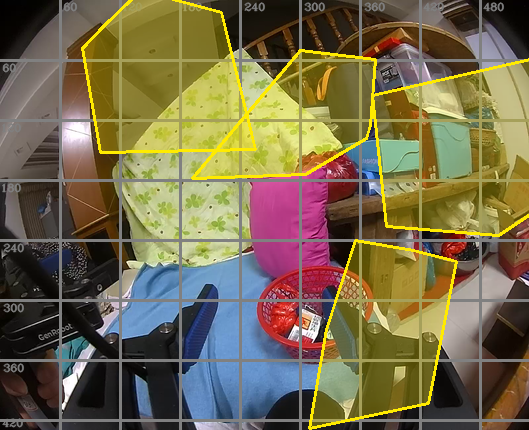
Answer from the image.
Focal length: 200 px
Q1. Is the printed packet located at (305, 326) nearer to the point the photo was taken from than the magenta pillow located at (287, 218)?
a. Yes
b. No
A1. a

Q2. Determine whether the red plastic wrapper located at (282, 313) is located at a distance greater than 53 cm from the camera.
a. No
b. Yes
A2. a

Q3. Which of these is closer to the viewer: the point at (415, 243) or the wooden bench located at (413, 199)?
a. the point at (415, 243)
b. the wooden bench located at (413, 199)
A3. b

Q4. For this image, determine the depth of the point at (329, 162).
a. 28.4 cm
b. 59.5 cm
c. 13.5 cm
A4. b

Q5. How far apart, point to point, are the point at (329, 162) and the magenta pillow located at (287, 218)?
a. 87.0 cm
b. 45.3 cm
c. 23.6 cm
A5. c

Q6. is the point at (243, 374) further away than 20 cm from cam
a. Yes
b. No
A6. a

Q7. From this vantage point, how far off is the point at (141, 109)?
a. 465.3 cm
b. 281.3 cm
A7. b

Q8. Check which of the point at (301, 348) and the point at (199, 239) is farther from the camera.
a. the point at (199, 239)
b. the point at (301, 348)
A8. a

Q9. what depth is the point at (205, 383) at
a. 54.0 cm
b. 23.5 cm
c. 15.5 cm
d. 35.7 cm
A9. d

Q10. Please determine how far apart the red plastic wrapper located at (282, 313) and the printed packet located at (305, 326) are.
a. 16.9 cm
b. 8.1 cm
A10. b

